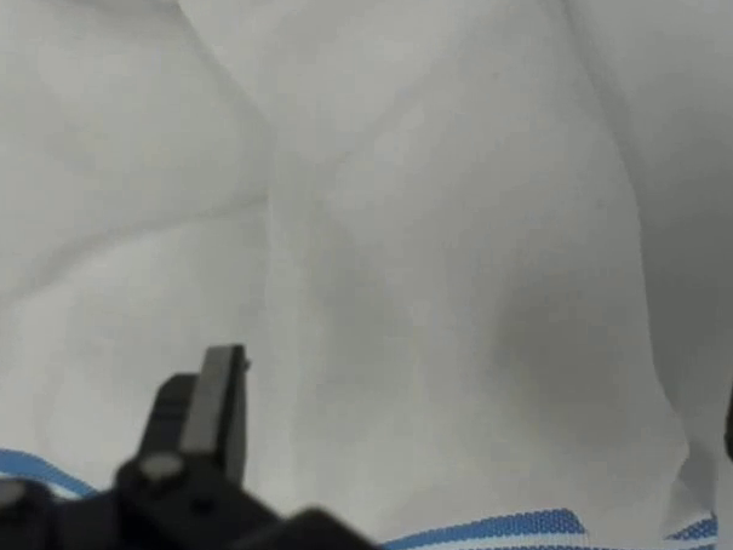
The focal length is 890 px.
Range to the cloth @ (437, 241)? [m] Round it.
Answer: Around 0.22 m.
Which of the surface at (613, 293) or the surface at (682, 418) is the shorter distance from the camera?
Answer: Should be the surface at (613, 293).
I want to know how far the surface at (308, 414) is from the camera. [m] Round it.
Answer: About 0.26 m.
